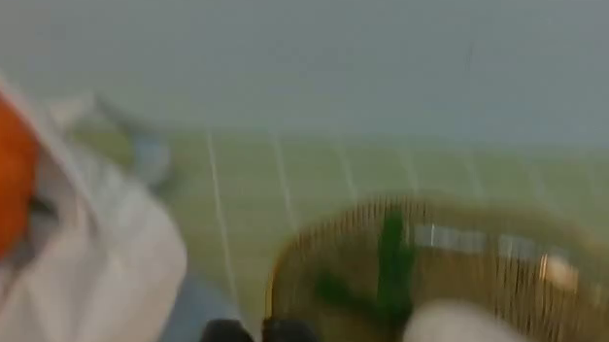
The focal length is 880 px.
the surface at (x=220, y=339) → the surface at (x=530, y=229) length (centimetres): 46
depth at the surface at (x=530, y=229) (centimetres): 55
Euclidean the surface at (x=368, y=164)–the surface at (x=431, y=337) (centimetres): 22
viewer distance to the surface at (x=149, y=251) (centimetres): 38
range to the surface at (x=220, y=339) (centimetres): 11
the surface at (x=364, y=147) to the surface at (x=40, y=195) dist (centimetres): 32
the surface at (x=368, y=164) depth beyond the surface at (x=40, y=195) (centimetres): 26
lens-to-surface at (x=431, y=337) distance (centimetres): 44
